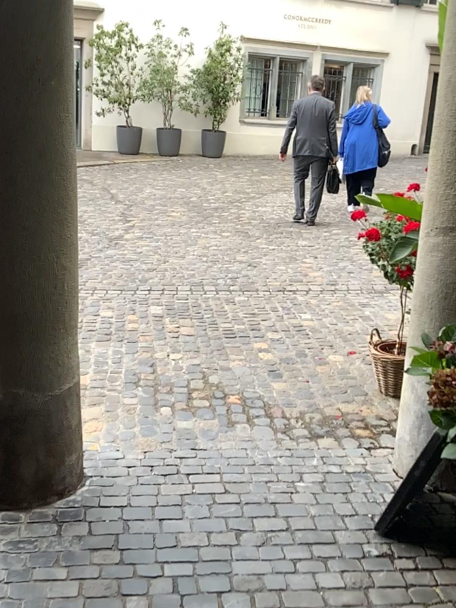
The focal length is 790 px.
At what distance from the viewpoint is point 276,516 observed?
2.86 meters

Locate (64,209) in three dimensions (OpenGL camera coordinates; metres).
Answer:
(-0.55, 0.32, -2.69)

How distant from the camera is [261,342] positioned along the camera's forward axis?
492 centimetres

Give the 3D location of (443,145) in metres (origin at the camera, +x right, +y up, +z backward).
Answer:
(0.81, 0.60, -2.95)

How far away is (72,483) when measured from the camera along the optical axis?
115 inches

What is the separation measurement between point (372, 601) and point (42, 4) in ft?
6.90

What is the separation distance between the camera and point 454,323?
9.73ft

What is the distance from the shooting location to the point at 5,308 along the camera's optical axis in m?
2.72

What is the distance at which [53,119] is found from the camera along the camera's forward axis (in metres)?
2.60

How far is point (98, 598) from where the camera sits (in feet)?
7.69

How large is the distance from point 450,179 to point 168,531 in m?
1.64

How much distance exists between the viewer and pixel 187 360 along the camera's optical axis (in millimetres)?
4539

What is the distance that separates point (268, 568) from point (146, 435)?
114cm

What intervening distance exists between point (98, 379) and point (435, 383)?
2062 millimetres

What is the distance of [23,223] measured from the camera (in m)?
2.64

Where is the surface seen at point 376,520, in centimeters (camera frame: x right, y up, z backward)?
(53, -78, -285)
